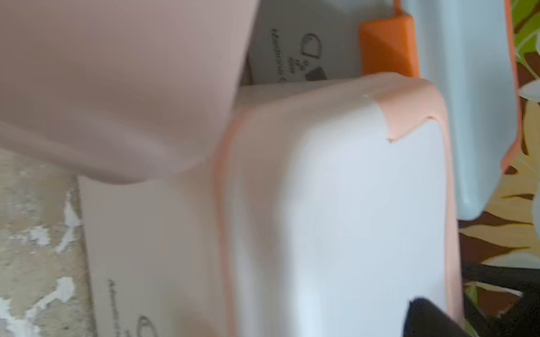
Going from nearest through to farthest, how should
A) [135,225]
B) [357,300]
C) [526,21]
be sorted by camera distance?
[357,300], [135,225], [526,21]

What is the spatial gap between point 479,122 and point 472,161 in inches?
1.00

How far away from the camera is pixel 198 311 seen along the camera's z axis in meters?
0.170

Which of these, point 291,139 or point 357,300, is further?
point 357,300

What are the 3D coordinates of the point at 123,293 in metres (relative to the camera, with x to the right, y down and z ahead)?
(-0.076, 0.058, 0.213)

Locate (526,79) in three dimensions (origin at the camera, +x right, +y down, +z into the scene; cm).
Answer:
(36.3, -12.8, 65.4)

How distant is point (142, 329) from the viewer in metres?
0.206

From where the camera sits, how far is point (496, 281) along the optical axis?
30.8 centimetres

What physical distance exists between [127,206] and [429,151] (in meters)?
0.146

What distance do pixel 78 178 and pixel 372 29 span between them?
0.197 metres

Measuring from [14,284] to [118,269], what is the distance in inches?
2.32

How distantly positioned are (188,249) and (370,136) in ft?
0.270

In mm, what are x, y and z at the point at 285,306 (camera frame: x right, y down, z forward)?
(3, 41, 147)

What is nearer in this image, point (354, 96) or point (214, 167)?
point (214, 167)

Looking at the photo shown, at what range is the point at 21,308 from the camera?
0.712ft

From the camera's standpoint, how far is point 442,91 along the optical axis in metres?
0.259

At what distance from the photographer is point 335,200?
15.4 centimetres

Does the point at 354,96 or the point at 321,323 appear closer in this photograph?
the point at 321,323

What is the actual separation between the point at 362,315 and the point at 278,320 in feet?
0.128

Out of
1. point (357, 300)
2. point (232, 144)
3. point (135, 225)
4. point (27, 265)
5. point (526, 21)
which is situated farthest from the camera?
point (526, 21)

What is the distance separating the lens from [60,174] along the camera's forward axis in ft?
0.737

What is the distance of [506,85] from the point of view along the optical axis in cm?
33.5

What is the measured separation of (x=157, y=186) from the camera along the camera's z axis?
0.171 meters
